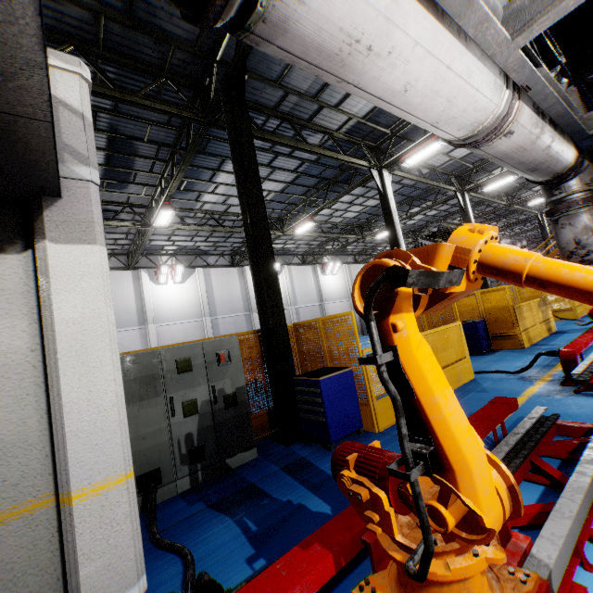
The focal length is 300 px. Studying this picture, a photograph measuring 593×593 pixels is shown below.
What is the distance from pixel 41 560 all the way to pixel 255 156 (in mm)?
6881

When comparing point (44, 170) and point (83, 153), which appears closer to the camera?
point (44, 170)

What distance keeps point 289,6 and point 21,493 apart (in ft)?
12.6

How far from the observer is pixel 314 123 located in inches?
419

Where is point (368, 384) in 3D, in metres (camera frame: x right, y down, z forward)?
(1.33, 1.64, 5.48)

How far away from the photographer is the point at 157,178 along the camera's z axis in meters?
12.2

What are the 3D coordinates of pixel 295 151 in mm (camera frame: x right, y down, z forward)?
(-57, -5926, 12117)

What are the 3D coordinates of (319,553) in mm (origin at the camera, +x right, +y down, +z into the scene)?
(153, 1731, 1996)

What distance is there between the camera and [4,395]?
2.57 m

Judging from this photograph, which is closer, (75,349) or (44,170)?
(44,170)

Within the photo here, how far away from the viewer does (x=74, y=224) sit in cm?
293

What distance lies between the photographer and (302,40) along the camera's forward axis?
1.17m

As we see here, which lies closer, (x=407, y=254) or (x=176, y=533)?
(x=407, y=254)

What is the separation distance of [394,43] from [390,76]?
143 millimetres

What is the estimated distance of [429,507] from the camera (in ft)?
4.88

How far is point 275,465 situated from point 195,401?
166cm

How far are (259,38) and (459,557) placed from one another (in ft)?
8.53

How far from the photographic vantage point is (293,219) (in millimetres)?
19344

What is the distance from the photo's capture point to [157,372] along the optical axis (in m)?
4.59

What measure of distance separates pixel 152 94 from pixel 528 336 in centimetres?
1440

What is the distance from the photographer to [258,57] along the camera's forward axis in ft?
25.3

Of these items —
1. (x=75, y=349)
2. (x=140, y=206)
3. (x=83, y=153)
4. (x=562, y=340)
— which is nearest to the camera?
(x=75, y=349)

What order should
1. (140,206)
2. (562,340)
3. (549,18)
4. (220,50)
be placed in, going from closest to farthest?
1. (549,18)
2. (220,50)
3. (562,340)
4. (140,206)
